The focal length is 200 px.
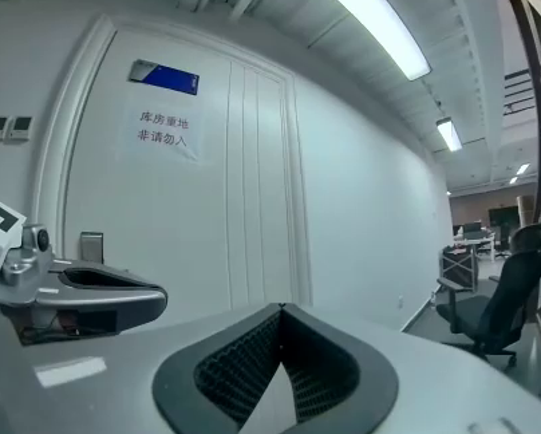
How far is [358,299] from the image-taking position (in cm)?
120.1

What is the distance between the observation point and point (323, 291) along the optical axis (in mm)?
1027

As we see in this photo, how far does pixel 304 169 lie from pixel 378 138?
1.125m

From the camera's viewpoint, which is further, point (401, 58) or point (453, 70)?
point (453, 70)

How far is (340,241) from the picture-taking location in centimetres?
115.5

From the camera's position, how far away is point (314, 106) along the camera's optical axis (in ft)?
3.848

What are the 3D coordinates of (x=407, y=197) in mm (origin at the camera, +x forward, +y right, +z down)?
(1897, 1475, -205)

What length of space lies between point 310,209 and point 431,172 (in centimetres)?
312.4

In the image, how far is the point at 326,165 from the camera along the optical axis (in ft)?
3.797

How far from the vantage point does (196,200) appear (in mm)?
723

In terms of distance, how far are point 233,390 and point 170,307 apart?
68.8cm

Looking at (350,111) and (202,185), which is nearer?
(202,185)

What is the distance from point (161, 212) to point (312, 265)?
733 millimetres

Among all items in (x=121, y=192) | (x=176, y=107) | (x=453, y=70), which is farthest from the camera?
(x=453, y=70)

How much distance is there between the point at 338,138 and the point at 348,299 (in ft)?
3.453

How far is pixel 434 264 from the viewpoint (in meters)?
2.314

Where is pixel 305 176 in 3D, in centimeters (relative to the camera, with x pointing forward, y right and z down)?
(104.9, 18.8, -21.8)

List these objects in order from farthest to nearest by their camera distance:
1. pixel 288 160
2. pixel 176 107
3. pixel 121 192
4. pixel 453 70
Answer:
pixel 453 70 → pixel 288 160 → pixel 176 107 → pixel 121 192

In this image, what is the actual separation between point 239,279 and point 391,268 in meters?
1.366

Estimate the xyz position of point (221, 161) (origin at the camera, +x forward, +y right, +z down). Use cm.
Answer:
(79.4, -19.9, -22.4)

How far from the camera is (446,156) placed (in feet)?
9.379

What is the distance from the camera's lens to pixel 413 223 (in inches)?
75.34

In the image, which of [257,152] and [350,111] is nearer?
[257,152]
